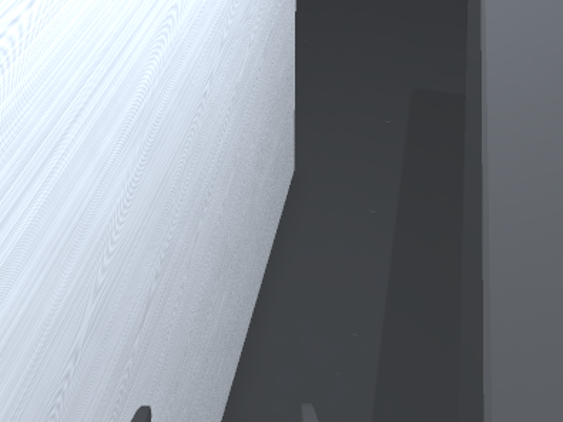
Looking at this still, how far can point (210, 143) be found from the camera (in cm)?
41.0

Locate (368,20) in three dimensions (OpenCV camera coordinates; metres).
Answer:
(0.298, -0.654, 1.384)

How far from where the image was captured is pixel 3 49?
6.15 inches

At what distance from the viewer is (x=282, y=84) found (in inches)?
27.73

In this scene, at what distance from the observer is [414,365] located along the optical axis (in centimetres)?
84.1

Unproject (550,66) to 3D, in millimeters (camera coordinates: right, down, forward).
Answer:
(154, -83, 235)

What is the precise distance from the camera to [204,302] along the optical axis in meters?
0.515

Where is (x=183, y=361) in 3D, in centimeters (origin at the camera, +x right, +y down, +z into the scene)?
(-11.3, 17.2, 48.0)

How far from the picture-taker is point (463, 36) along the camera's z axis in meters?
1.330

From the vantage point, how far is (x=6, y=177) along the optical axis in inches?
6.80

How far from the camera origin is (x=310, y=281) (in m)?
0.930

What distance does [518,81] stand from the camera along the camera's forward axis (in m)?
0.229

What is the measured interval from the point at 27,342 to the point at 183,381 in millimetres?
316

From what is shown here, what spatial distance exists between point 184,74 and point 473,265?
24.7cm
